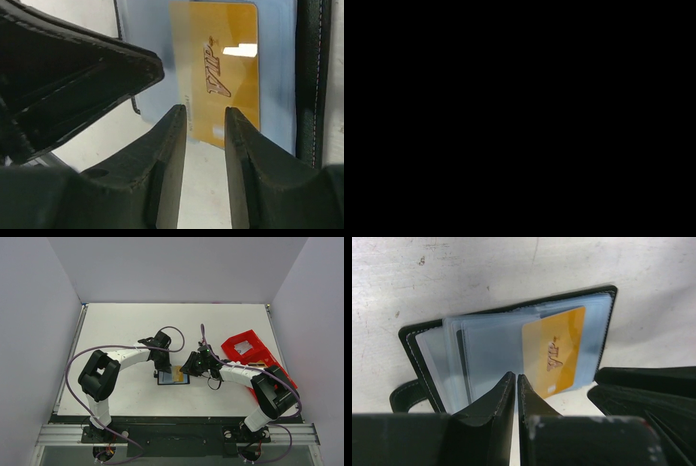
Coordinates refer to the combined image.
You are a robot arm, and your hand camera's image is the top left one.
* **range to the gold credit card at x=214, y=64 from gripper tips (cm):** 3.8
